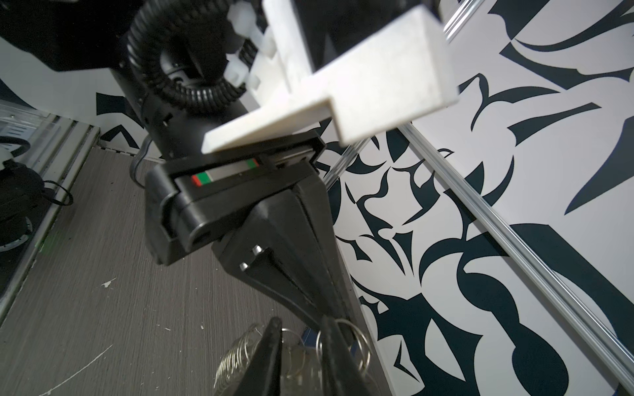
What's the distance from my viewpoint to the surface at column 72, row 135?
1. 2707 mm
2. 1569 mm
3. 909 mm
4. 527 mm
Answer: 4.
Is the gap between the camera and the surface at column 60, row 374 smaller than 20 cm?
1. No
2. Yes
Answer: 1.
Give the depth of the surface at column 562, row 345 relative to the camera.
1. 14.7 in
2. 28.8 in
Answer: 1.
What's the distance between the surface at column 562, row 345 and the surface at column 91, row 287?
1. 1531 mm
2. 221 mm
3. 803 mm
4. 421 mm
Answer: 3.
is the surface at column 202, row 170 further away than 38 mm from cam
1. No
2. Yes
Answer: 2.
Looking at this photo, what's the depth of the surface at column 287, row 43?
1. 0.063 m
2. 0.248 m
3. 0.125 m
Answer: 1.
